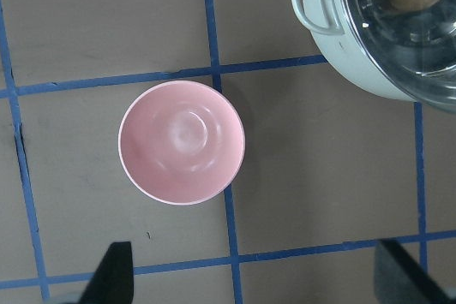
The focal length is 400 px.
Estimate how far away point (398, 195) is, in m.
0.49
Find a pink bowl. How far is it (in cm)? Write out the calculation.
Position in the image: (180, 134)
Edge pixels: (118, 142), (243, 142)
Size in the image = 243 − 118 = 125 px
True size ≈ 13.3 cm
Distance from the camera = focal length × true size / size in the image = 400 × 13.3 / 125 = 42.6 cm
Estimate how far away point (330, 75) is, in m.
0.47
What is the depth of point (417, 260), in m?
0.50
